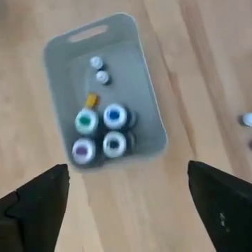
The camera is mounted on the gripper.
Q1. Quick check: fingertips to the tray @ 142,77, along the approach axis, how far (mm)? No need to be exact. Format: JSON
A1. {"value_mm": 267}

Q2. How far is the tray @ 142,77 displaced sideways from the gripper fingers (mm)? No need to be exact. Format: JSON Count left as positive.
A2. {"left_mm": -47}

Q3. From the gripper's perspective, how far above or below its aim is the tray @ 142,77 (mm)? No need to be exact. Format: JSON Use signs: + is up.
A3. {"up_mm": 9}

